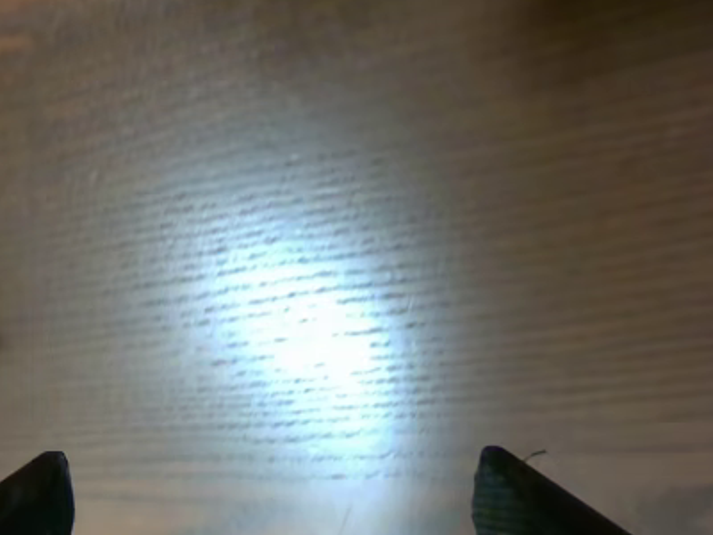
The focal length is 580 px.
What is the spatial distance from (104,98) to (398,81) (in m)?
0.079

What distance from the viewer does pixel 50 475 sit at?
0.080 meters

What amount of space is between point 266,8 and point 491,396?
0.135 m

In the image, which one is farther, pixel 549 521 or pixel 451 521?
pixel 451 521

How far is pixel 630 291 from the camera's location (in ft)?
0.581

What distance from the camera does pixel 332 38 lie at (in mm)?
146

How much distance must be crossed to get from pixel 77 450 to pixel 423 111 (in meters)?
0.177

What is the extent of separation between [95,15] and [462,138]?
0.329ft

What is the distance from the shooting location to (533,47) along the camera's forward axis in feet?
0.484

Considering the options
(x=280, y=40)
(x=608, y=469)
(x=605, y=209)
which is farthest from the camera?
(x=608, y=469)

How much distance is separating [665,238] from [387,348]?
0.082 meters

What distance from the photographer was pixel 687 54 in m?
0.149

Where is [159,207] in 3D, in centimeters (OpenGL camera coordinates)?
(-5.8, 1.8, -16.5)

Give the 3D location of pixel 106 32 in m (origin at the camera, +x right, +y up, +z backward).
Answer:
(-0.065, 0.061, -0.144)

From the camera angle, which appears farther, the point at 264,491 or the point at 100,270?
the point at 264,491

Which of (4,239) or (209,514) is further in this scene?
(209,514)

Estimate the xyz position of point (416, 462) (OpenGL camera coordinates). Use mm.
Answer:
(20, -70, -209)

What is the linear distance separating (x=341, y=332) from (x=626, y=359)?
86 mm

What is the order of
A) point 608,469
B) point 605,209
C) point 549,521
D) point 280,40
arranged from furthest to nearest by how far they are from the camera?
point 608,469 → point 605,209 → point 280,40 → point 549,521

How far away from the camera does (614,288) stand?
0.177 m

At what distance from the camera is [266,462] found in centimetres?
21.1

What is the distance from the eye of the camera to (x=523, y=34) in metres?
0.146

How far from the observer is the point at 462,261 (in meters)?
0.173
